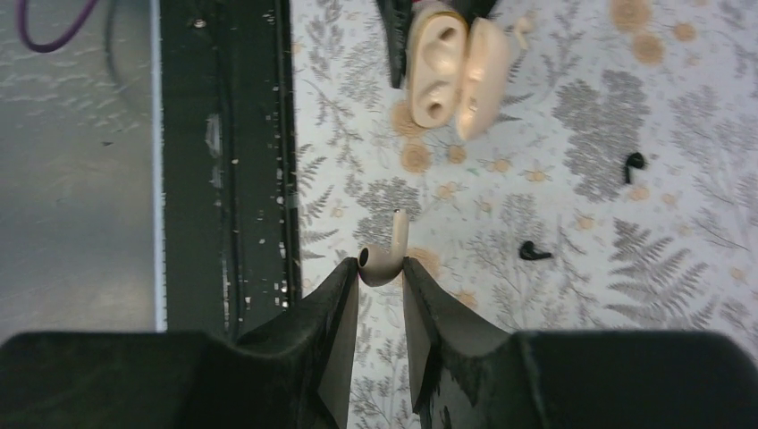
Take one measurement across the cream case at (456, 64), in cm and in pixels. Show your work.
Real size ≈ 4.5 cm
Edge pixels: (438, 126), (467, 28)
Apparent size = √((467 − 438)² + (126 − 28)²) = 102 px
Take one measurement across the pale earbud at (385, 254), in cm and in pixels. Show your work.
Real size ≈ 2.7 cm
Edge pixels: (363, 280), (408, 229)
Apparent size = √((408 − 363)² + (280 − 229)²) = 68 px
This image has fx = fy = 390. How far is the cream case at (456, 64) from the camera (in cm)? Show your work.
Distance from the camera = focal length × real size ÷ apparent size = 390 × 4.5 ÷ 102 = 17.2 cm
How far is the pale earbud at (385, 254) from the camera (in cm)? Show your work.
Distance from the camera = focal length × real size ÷ apparent size = 390 × 2.7 ÷ 68 = 15.5 cm
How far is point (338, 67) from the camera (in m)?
0.387
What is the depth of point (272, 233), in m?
0.373
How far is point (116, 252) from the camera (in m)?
0.378
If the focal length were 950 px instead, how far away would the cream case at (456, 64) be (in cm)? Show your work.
Distance from the camera = focal length × real size ÷ apparent size = 950 × 4.5 ÷ 102 = 41.9 cm
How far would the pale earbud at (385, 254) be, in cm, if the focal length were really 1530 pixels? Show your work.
Distance from the camera = focal length × real size ÷ apparent size = 1530 × 2.7 ÷ 68 = 60.8 cm
